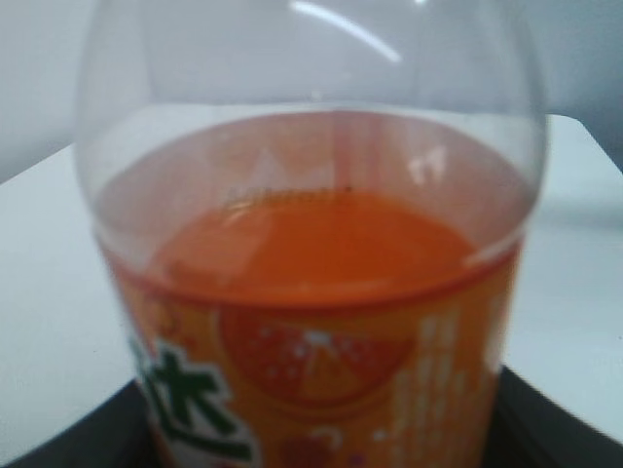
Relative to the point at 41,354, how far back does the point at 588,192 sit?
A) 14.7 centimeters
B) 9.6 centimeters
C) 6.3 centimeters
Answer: A)
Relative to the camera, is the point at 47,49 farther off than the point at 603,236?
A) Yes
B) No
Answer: A)
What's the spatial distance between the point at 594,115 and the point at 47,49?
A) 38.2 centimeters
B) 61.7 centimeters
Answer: B)
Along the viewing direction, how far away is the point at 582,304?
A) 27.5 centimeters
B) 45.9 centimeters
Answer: A)
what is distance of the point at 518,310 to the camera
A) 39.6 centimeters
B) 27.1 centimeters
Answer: B)
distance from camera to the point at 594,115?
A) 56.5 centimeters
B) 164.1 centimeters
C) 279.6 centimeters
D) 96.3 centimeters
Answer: A)
